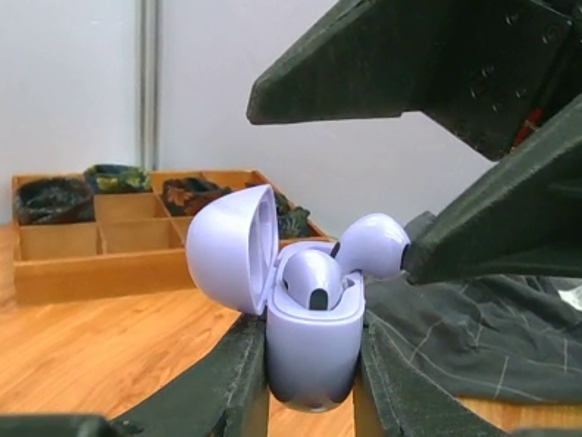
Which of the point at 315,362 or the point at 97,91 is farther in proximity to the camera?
the point at 97,91

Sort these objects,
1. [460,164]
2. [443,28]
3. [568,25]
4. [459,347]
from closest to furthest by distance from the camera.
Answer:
[568,25] → [443,28] → [459,347] → [460,164]

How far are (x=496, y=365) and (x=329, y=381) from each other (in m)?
0.474

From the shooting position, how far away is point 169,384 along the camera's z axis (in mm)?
94

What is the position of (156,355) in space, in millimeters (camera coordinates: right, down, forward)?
(-125, 127, 532)

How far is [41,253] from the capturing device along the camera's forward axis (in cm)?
65.1

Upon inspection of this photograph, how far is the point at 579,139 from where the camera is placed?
0.121 metres

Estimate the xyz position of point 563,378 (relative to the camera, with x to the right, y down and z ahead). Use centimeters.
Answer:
(25.6, 15.0, 51.8)

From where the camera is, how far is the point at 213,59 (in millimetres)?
917

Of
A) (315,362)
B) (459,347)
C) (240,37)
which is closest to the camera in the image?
(315,362)

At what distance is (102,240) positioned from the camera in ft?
2.113

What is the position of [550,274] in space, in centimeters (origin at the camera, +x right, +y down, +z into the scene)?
(6.7, 1.4, 14.4)

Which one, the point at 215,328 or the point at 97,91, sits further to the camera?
the point at 97,91

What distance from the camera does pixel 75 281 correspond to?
593 millimetres

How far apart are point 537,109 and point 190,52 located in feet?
2.688

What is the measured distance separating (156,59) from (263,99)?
85.2 cm

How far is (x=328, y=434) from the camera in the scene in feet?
1.502

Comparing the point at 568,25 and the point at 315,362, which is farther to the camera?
the point at 568,25

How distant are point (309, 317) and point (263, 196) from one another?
0.034 metres

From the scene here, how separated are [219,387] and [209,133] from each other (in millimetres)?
893

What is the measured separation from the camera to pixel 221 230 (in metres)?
0.117

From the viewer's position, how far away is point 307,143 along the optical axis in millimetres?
886

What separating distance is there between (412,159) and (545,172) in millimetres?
712
